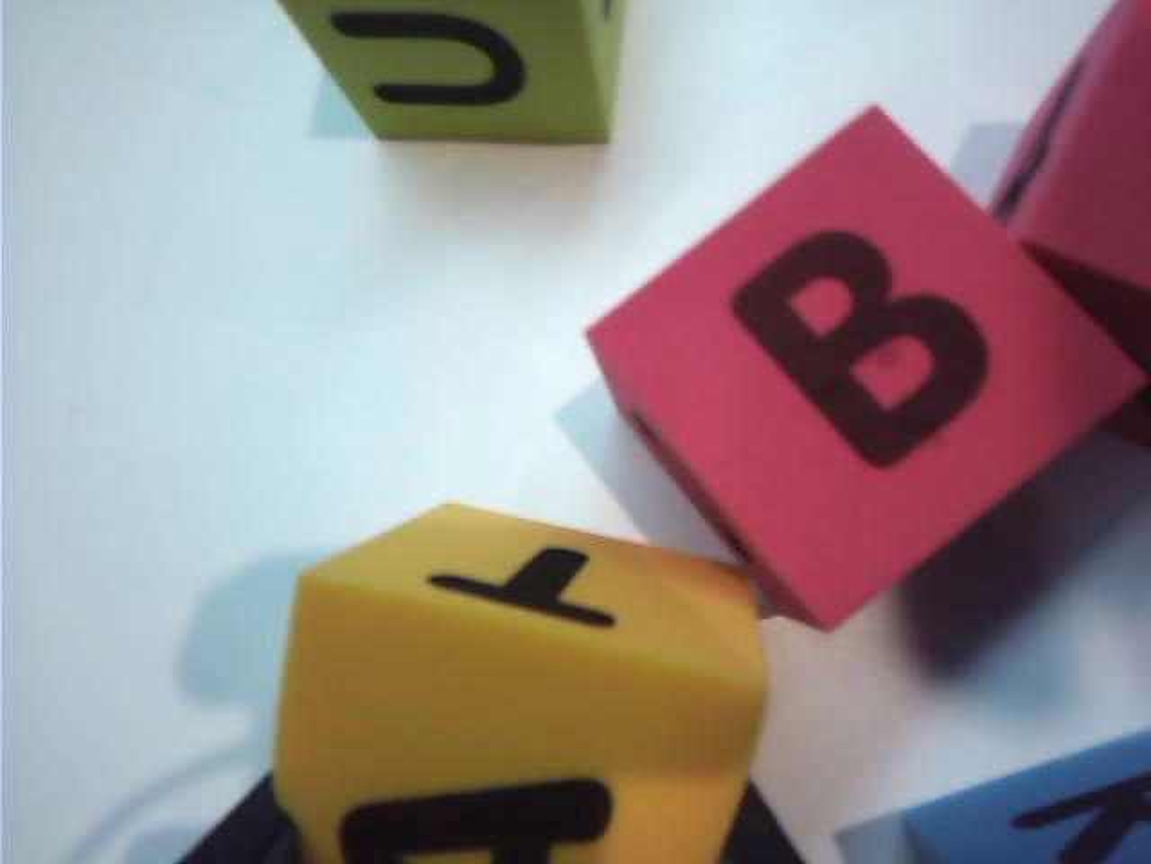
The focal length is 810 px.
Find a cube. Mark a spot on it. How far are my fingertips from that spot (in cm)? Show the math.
Where the fingertips would meet: pixel (511, 761), depth ≈ 9.5 cm
Cube: pixel (522, 695), depth ≈ 7.9 cm
Forward = object depth - fingertip depth = 7.9 - 9.5 = -1.6 cm
Right of the fingertips ≈ 0.3 cm
Down from the fingertips ≈ -1.3 cm
Straight-line distance = √(forward² + right² + down²) = √((-1.6)² + 0.3² + (-1.3)²) = 2.1 cm
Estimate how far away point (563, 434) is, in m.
0.158
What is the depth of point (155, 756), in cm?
15.6
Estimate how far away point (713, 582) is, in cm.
11.7
